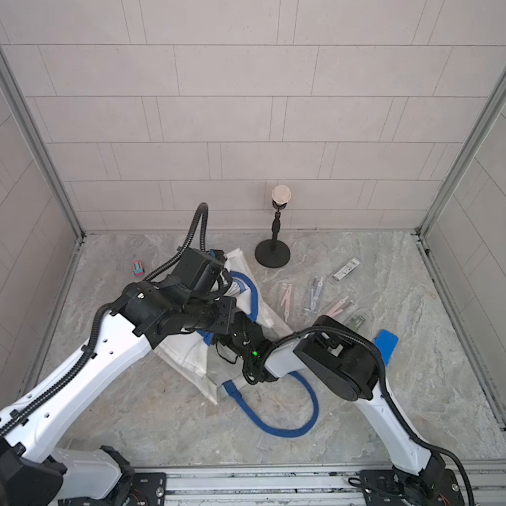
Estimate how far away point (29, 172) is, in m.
0.956
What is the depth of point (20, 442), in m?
0.385
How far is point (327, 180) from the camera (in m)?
1.117
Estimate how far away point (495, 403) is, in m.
0.901
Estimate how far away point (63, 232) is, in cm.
115.7
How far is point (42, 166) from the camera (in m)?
1.022
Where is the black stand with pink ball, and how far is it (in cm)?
(274, 252), 115.2 cm
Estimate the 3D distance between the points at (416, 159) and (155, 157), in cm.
75.6
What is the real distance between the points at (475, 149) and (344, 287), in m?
0.516
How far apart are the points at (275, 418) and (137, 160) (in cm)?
79.0
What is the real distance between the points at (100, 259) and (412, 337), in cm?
94.2
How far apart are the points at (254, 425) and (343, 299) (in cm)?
43.6
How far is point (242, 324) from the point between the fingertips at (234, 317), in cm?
6.1
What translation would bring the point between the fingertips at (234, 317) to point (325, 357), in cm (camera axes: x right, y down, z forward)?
15.1, 4.7, -12.9
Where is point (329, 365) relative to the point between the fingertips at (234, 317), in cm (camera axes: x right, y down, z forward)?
15.5, 5.8, -13.9
